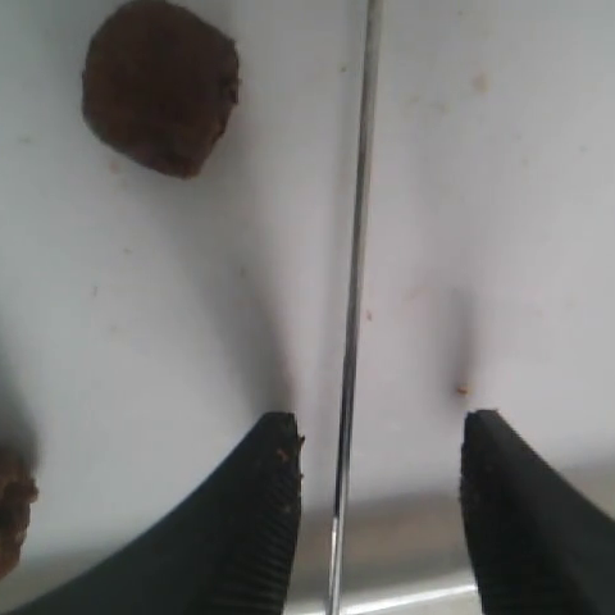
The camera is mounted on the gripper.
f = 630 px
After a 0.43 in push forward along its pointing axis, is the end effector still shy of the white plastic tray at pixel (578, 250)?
Yes.
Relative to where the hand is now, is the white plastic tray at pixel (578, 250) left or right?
Should be right.
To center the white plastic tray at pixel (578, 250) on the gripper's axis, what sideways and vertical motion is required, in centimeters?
It's 4.0 cm to the right and 3.4 cm up.
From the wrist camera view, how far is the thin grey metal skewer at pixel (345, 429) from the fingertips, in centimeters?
I'd put it at 1.3 cm.
